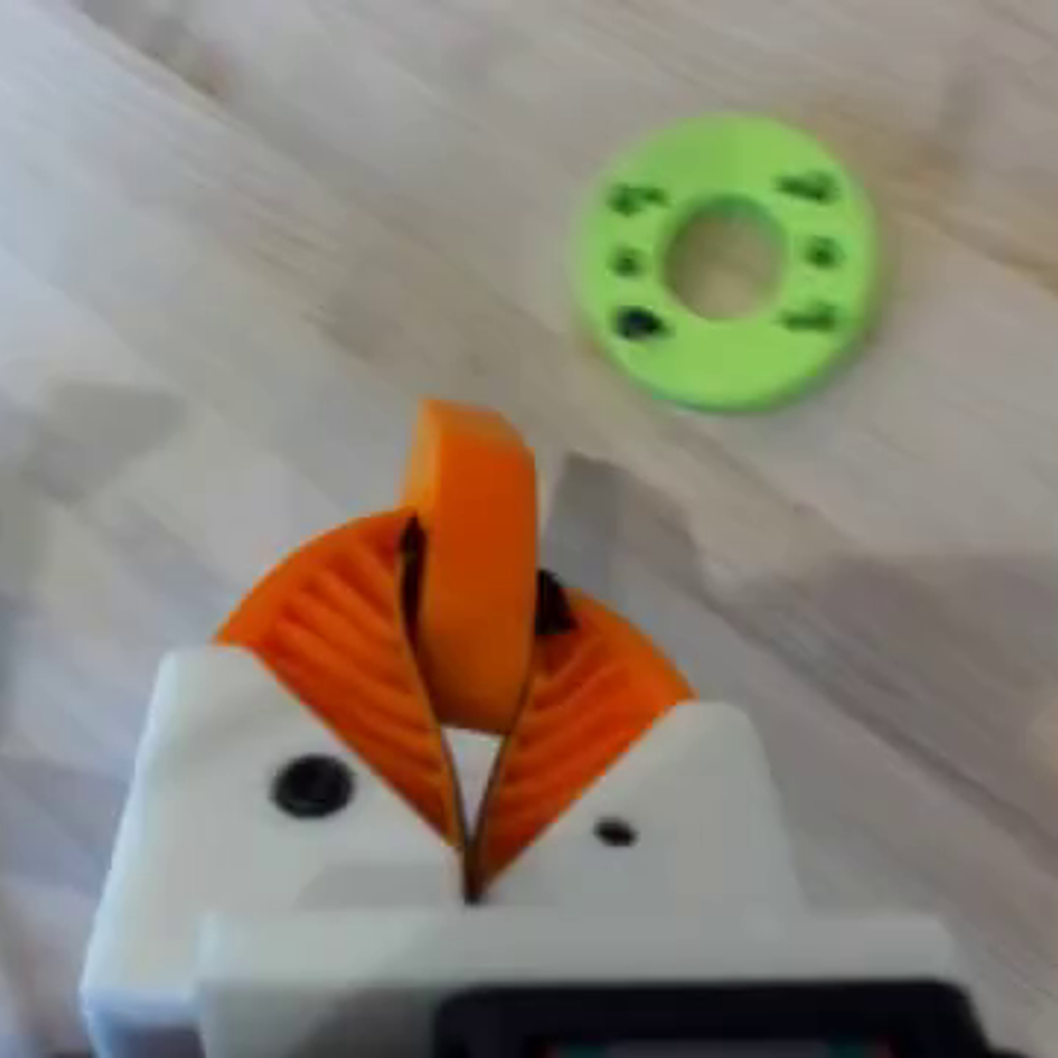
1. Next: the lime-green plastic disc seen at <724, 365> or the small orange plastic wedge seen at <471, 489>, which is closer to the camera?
The small orange plastic wedge.
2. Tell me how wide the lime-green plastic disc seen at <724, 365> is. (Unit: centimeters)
8.8 centimeters.
